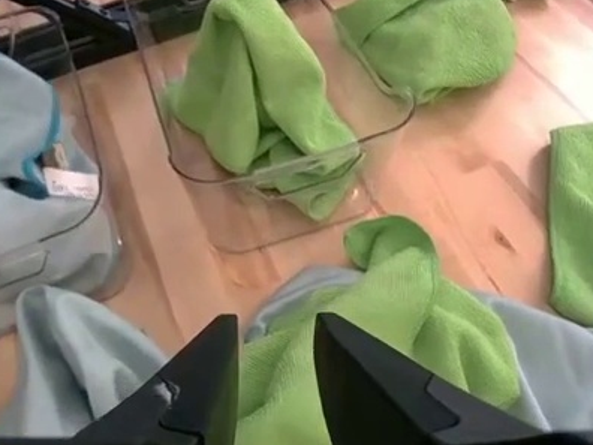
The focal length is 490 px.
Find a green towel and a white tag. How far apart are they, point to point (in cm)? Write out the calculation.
Green towel: pixel (405, 304), depth: about 29.3 cm
White tag: pixel (69, 183), depth: about 39.2 cm
Offset in the image plane: about 25.2 cm
Depth offset = 39.2 - 29.3 = 9.9 cm
Distance = sqrt(offset in the image plane^2 + depth offset^2) = sqrt(25.2^2 + 9.9^2) = 27.1 cm
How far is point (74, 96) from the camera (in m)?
0.52
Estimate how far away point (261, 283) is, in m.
0.38
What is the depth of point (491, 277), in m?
0.36
